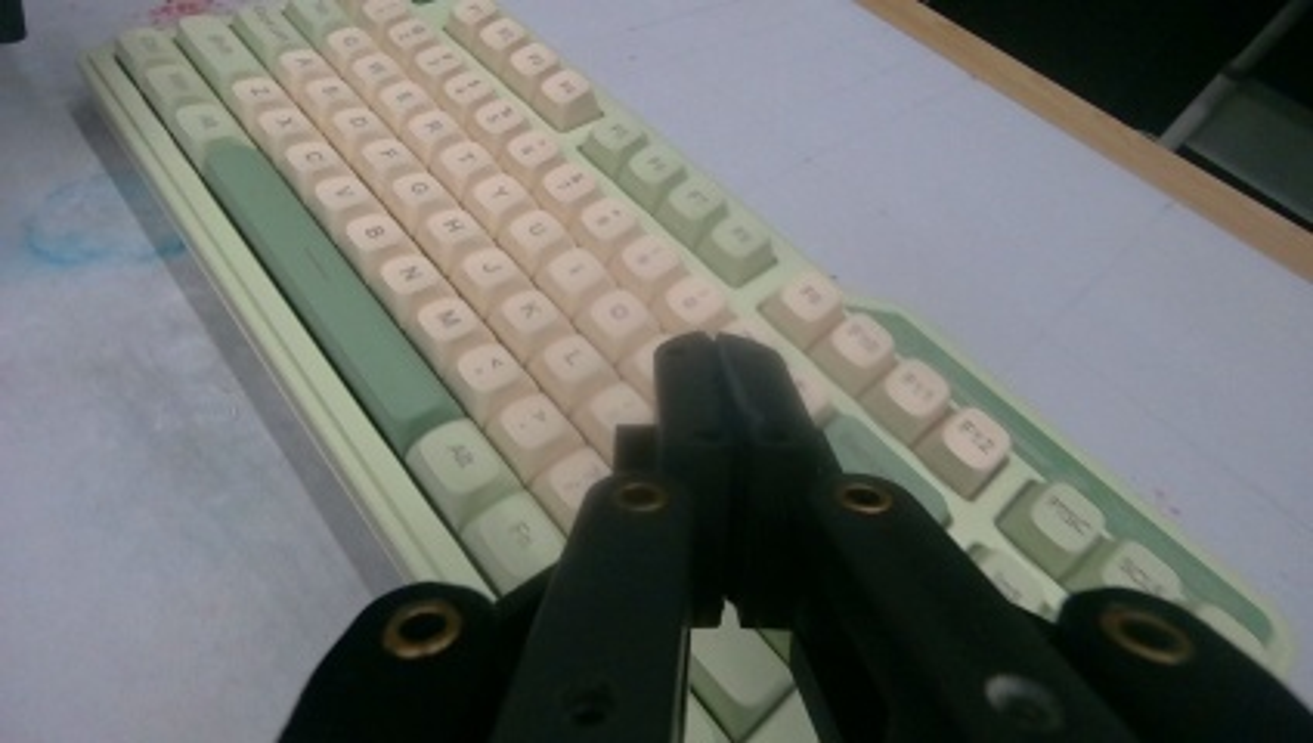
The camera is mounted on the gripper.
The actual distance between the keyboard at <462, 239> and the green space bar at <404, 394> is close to five centimetres.
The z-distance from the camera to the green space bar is sixteen centimetres.
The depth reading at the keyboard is nineteen centimetres.
